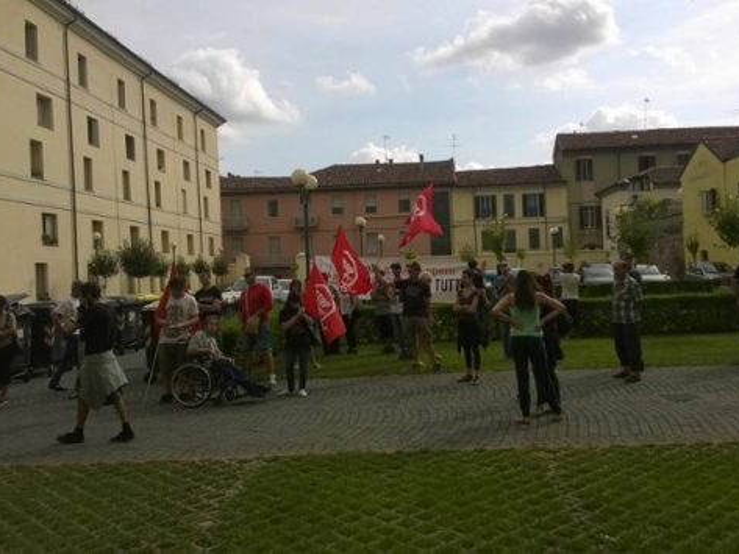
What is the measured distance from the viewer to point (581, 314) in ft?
59.8

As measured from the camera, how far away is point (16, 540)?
18.9 feet

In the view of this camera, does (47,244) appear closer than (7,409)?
No

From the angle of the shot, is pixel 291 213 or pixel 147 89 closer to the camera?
pixel 147 89

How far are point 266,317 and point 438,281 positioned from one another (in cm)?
1549

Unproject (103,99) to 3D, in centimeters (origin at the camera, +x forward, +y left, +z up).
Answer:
(4378, 1360, 913)

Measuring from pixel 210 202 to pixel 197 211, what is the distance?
10.5 ft

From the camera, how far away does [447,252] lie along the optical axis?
238 ft

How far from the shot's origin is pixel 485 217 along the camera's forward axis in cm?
7136

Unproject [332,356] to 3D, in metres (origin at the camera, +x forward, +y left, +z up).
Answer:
(16.48, 0.73, -1.55)

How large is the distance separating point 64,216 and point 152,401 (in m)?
29.4

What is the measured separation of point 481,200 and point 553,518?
67063 mm

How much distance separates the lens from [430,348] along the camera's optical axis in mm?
13215

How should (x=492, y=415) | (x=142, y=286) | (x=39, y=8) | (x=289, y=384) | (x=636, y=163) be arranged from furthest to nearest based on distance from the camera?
(x=636, y=163)
(x=142, y=286)
(x=39, y=8)
(x=289, y=384)
(x=492, y=415)

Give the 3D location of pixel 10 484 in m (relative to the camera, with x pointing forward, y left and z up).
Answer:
(7.32, 3.06, -1.77)

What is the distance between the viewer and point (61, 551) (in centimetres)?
550

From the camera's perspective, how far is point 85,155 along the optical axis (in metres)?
41.4

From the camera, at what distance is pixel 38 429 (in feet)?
33.3

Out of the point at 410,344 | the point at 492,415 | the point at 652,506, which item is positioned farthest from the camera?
the point at 410,344

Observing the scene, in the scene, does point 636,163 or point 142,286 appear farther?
point 636,163

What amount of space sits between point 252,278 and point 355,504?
8175 mm

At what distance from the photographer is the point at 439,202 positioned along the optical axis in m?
72.2

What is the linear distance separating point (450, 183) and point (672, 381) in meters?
61.1
